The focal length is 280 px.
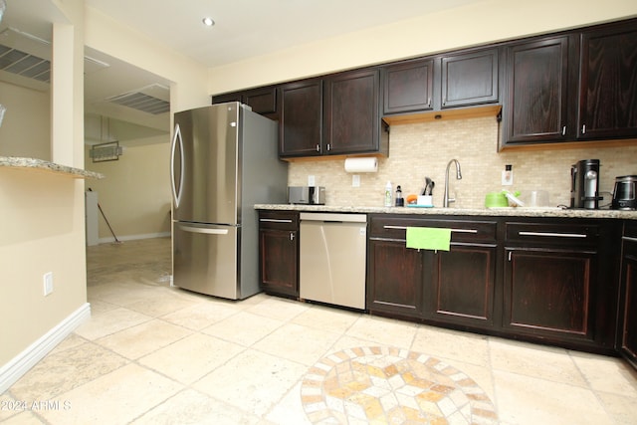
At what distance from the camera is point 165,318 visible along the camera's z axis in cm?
230

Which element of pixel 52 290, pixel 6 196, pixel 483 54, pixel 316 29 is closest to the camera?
pixel 6 196

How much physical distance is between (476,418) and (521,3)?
110 inches

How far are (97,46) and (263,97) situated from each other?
1492 millimetres

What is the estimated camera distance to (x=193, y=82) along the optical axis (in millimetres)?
3303

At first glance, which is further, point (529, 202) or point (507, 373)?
point (529, 202)

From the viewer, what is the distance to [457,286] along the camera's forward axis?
209 centimetres

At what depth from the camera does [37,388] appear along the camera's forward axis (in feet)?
4.66

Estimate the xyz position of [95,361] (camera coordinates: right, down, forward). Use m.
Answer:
(-1.32, 0.88, 1.67)

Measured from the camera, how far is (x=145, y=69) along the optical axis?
283 cm

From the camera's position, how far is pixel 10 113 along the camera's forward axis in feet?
11.1

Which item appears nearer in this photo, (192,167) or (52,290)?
(52,290)

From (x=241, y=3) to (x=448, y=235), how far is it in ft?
8.19

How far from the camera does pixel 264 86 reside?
318cm

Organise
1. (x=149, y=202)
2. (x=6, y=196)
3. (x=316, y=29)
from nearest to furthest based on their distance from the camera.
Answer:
1. (x=6, y=196)
2. (x=316, y=29)
3. (x=149, y=202)

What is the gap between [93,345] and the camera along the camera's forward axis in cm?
185

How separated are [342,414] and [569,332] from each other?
1634 millimetres

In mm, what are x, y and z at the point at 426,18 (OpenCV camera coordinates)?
(930, -1671, 2422)

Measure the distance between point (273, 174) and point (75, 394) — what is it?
224 centimetres

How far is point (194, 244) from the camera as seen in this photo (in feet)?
9.27

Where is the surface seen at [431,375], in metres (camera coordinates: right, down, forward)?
(0.63, 0.91, 1.57)

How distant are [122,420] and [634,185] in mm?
3203
